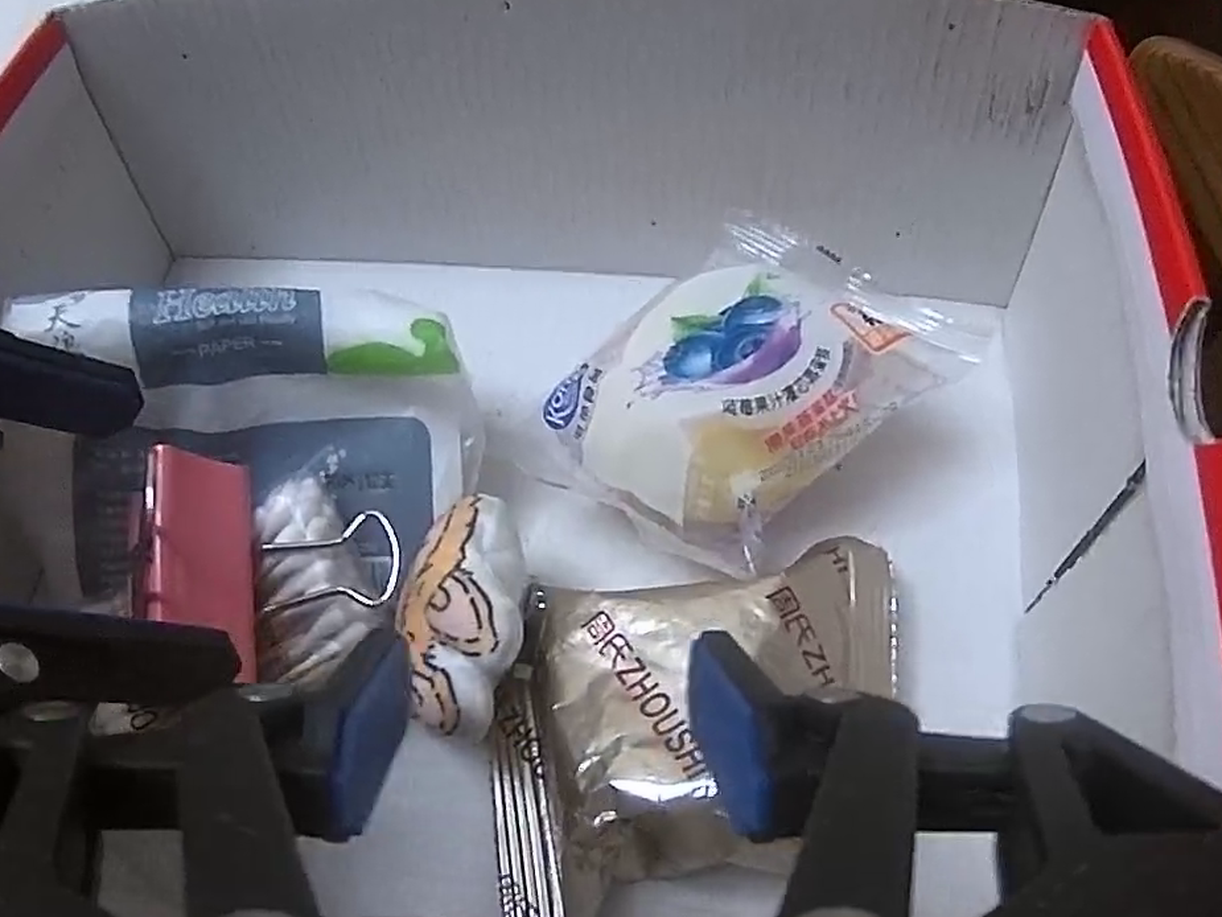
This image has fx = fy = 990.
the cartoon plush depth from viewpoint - 0.190 m
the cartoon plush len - 0.051 m
